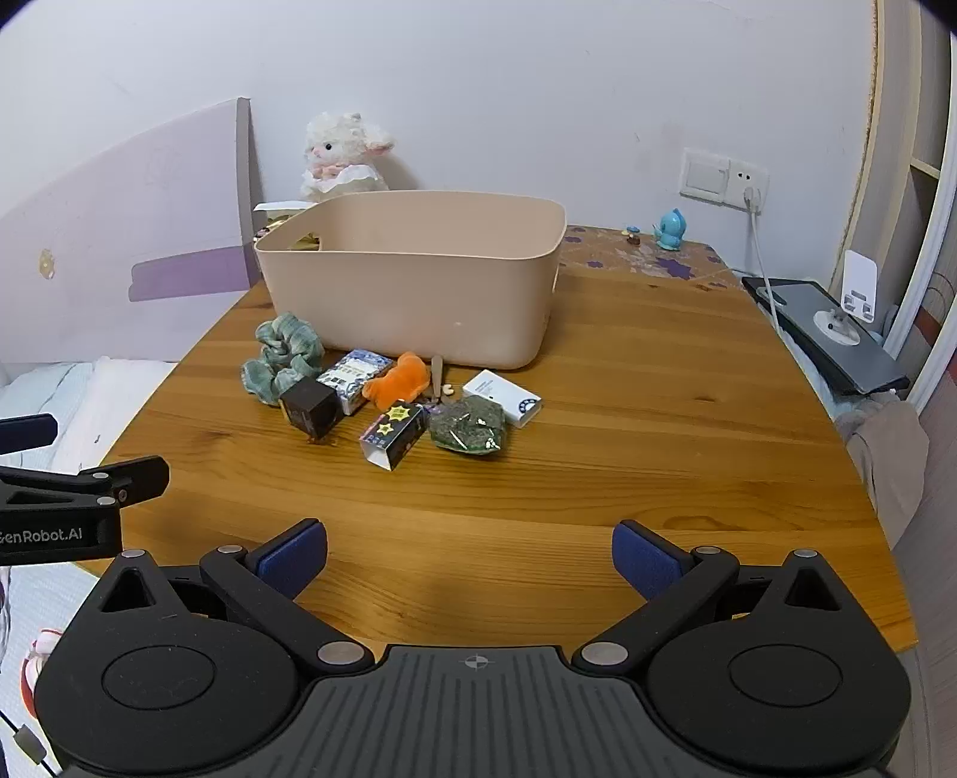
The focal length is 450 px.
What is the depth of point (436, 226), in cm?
51.9
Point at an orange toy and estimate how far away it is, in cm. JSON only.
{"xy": [399, 380], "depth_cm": 36.7}
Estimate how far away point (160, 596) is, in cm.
6.2
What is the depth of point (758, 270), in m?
0.727
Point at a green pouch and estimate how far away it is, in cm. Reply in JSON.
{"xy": [470, 431], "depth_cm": 32.9}
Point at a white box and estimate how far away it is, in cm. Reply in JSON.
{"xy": [500, 397], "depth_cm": 37.2}
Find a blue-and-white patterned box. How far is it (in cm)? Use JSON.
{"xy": [353, 371], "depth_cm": 38.7}
